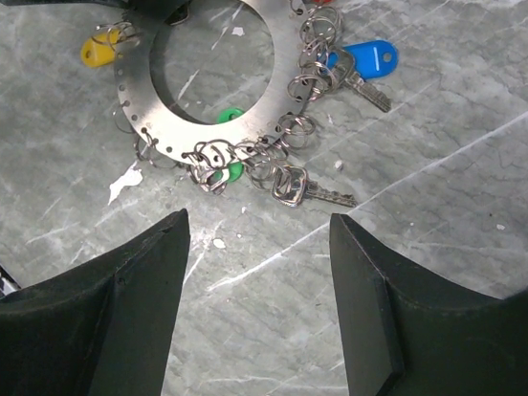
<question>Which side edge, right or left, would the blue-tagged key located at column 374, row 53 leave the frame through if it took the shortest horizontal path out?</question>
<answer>Right</answer>
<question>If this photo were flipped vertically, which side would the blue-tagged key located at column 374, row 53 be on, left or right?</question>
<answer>Right</answer>
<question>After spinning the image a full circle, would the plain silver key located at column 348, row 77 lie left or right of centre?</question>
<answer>Right</answer>
